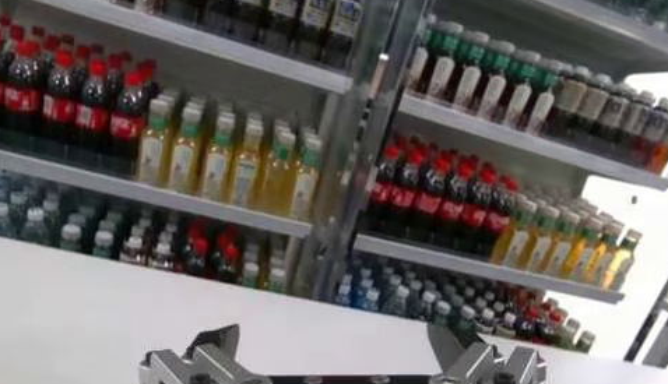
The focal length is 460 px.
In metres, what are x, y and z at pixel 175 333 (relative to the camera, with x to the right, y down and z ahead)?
(-0.164, 0.145, 0.457)

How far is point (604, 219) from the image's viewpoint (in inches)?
54.63

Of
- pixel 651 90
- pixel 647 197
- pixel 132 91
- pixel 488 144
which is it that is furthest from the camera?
pixel 647 197

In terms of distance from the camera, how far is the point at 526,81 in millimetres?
1223

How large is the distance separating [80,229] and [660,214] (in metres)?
2.351

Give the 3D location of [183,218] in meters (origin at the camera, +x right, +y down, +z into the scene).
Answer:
(-0.429, 0.076, 1.289)

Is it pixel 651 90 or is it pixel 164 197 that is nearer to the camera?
pixel 164 197

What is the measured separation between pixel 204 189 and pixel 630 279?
2.123 meters

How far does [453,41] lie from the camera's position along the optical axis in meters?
1.159

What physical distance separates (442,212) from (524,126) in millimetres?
317

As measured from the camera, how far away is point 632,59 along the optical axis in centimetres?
155.1

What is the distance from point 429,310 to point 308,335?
32.17 inches

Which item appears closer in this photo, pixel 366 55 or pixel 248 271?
pixel 366 55

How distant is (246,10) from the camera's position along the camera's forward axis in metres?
1.043

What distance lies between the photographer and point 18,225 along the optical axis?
103.2 cm

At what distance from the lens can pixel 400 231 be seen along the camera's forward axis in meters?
1.230

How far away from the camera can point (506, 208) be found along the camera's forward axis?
4.147 ft

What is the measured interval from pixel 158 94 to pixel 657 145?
1.374 m

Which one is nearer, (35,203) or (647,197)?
(35,203)

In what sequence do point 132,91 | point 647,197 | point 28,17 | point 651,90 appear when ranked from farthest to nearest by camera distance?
1. point 647,197
2. point 651,90
3. point 28,17
4. point 132,91

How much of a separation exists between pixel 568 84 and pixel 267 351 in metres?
1.113

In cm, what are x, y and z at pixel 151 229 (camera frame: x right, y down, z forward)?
(-48.2, 10.0, 118.7)

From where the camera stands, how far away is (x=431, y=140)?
151.7 cm
